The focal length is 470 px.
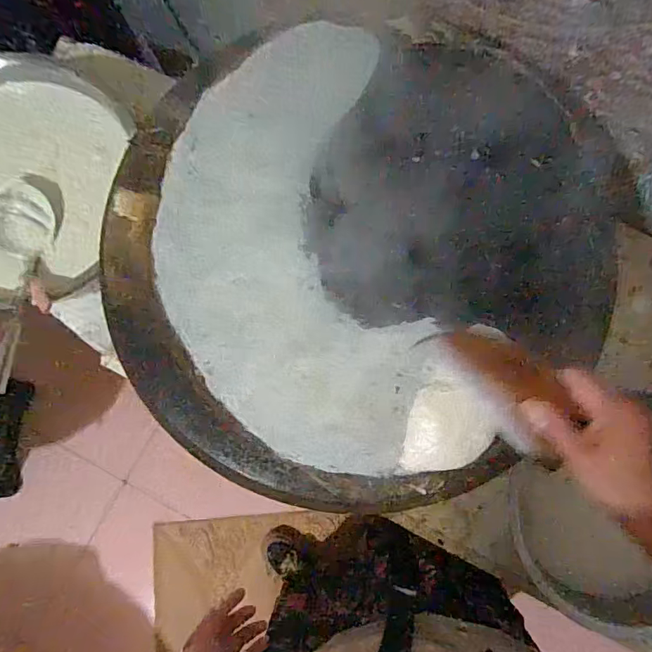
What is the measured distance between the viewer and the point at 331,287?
49.6 cm

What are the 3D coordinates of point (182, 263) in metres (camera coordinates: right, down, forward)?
(-0.147, -0.059, 0.518)

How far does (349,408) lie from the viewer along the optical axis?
0.470 meters

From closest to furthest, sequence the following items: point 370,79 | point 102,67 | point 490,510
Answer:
point 370,79
point 490,510
point 102,67

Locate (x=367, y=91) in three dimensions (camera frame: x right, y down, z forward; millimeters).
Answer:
(48, -248, 547)

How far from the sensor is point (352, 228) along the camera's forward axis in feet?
1.679

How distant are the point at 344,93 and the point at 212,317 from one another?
282 mm

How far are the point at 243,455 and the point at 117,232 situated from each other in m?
0.269

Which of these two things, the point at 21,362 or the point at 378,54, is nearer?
the point at 378,54

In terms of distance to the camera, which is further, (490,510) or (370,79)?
(490,510)

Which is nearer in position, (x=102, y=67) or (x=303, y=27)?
(x=303, y=27)

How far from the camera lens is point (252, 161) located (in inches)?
21.45

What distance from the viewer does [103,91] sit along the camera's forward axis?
848mm

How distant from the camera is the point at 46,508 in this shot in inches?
51.19

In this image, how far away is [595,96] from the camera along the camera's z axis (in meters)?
0.606

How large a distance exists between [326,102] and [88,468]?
119.0 cm

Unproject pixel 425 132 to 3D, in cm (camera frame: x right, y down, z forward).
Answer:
(11.2, -20.5, 53.5)

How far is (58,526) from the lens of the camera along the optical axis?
1.288 metres

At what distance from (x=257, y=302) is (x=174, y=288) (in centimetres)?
8.5

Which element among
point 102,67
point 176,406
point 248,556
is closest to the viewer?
point 176,406

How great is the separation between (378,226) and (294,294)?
0.115 metres

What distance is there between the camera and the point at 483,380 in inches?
17.47

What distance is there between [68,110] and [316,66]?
18.69 inches
